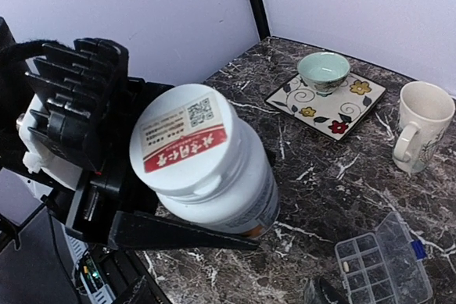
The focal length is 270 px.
camera frame is x right, y down, z forward. where is the cream mug, in millimeters? (327, -79, 353)
In the camera frame (x right, y down, z forward), what are the coordinates of the white bottle if the origin is placed at the point where the gripper's fingertips meet? Use millimeters. (-10, -52, -12)
